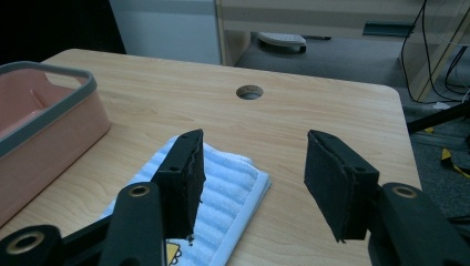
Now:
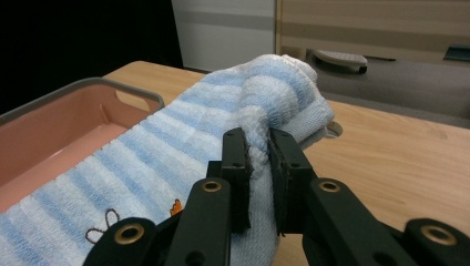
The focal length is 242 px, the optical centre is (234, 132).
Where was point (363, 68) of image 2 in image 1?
[302, 47]
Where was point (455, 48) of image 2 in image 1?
[370, 24]
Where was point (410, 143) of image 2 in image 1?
[315, 96]
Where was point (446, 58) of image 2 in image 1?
[364, 33]
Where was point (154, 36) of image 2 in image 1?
[91, 26]
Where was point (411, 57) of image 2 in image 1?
[338, 33]
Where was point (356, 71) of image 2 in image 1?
[297, 51]
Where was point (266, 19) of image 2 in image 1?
[207, 4]
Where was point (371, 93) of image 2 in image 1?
[311, 70]
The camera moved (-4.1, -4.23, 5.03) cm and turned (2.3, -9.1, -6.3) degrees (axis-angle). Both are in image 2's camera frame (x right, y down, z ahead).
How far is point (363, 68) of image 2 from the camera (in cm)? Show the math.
Match in image 1: (302, 47)
Lens distortion: small
Corrected for the turn = (302, 47) rotated by (-2.3, 9.1, 6.3) degrees = (354, 63)
Disparity in x = 354 - 363 = -9 px, too small to triangulate
Estimated depth ≈ 169.8 cm
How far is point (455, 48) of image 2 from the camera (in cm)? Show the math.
Match in image 1: (370, 24)
Lens distortion: small
Corrected for the turn = (370, 24) rotated by (-2.3, 9.1, 6.3) degrees = (435, 43)
Disparity in x = 435 - 455 = -20 px
Pixels from centre = 435 - 234 = 201 px
Depth = (focal length * move right - pixels from centre * move ahead) / disparity = (242 * (-4.1) - 201 * 5.03) / (-20) = (-992.2 - 1011.03) / (-20) = -2003.23 / (-20) = 100.2 cm
